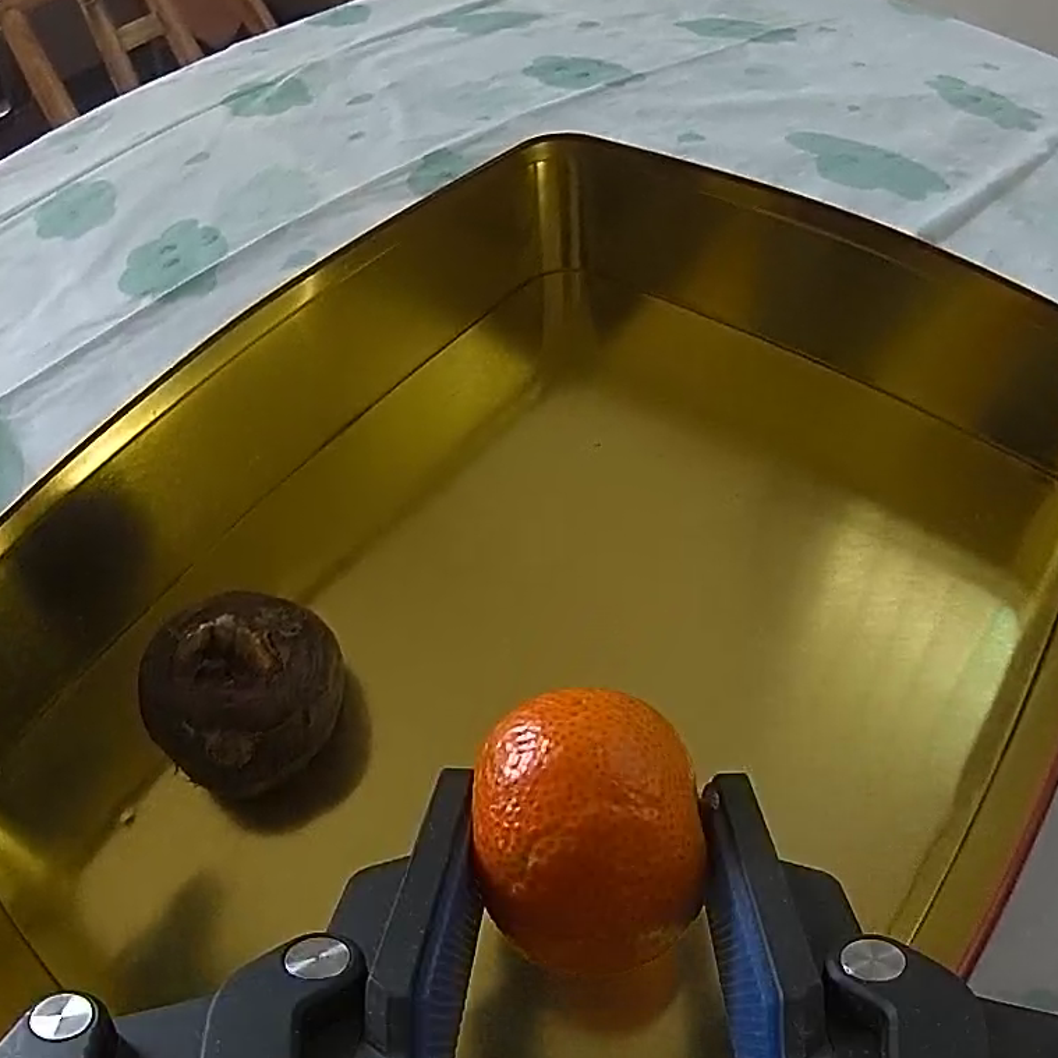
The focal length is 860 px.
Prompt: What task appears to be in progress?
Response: The gripper appears to be picking up a citrus fruit from the container or placing it inside.

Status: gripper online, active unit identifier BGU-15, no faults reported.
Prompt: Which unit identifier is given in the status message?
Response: BGU-15

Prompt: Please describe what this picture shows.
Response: A gripper holds an orange citrus fruit over a gold-coloured metal container in which a round, dark brown, root-like object rests, on a table covered with a white cloth with a green floral pattern.

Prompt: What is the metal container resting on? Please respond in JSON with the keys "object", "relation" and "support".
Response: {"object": "gold-coloured metal container", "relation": "on", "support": "table covered with a patterned cloth"}

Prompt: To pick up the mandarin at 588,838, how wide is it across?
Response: 0.028m

